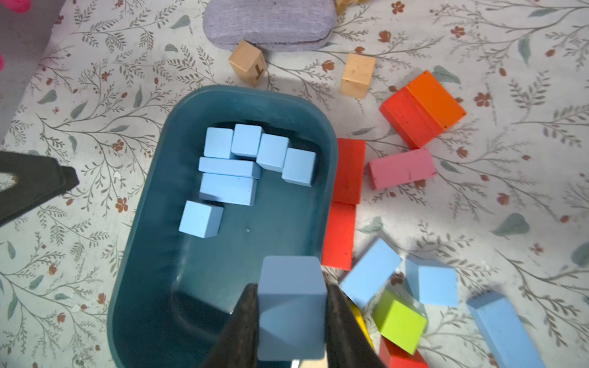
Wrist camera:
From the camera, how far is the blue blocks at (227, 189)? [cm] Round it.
23 cm
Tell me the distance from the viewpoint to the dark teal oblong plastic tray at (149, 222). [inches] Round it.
8 in
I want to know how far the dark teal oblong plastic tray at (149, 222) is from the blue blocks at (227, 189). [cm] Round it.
8 cm
